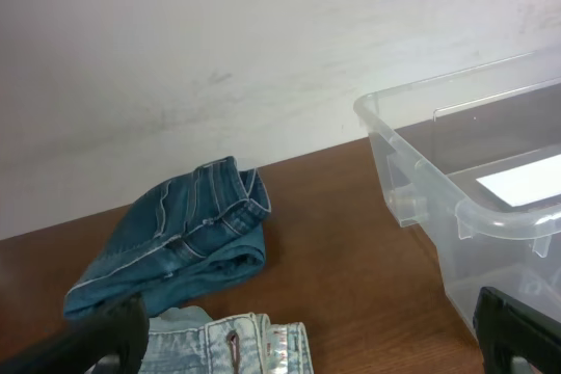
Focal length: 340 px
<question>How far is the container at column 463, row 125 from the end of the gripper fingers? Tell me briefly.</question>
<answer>roughly 15.3 inches</answer>
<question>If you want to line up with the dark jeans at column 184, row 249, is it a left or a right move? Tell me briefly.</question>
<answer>Left!</answer>
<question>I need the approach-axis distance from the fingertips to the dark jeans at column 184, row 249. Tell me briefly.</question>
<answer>It's 8.6 inches.</answer>
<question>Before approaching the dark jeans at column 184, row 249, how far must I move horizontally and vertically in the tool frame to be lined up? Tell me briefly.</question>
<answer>The gripper should go 5.4 inches left and 5.6 inches down.</answer>
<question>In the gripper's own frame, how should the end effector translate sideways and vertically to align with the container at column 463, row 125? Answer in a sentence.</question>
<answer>It's 7.3 inches right and 1.6 inches down in the gripper's frame.</answer>
